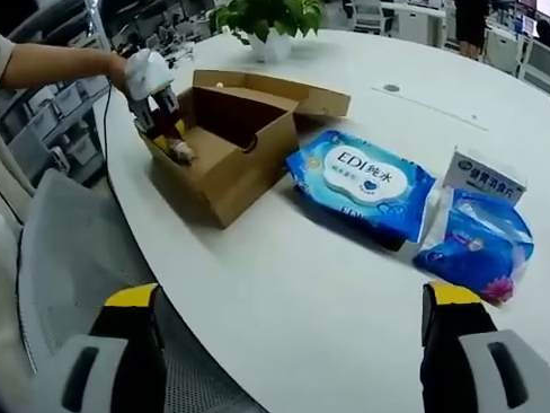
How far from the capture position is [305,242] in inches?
10.71

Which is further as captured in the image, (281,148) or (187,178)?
(281,148)

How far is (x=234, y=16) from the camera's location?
563 millimetres

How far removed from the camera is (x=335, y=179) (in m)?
0.27

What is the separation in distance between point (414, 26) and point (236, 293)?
128.11 inches

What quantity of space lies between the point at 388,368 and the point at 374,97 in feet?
1.62

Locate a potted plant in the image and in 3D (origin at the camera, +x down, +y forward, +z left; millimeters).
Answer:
[268, 14], at (-578, 547, 31)

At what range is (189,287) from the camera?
26.4 centimetres

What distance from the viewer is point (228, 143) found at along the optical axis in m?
0.43

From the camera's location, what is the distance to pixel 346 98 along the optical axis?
362 mm

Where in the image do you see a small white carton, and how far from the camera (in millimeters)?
(485,179), 209 millimeters

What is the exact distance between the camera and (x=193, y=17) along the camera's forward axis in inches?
179.51

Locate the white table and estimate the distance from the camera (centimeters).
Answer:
(302,301), 23.0 centimeters

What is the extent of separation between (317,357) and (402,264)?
0.13 metres

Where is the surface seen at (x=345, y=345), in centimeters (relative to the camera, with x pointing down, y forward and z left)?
(13.4, 19.1, -6.4)

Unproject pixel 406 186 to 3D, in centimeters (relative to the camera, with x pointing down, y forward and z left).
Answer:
(-2.1, 24.5, -15.2)

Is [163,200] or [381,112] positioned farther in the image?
[381,112]

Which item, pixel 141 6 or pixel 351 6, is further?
pixel 141 6

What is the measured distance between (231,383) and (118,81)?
454mm

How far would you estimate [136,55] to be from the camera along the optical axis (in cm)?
24.9

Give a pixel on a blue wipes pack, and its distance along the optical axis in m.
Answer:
(364,183), 0.260 m
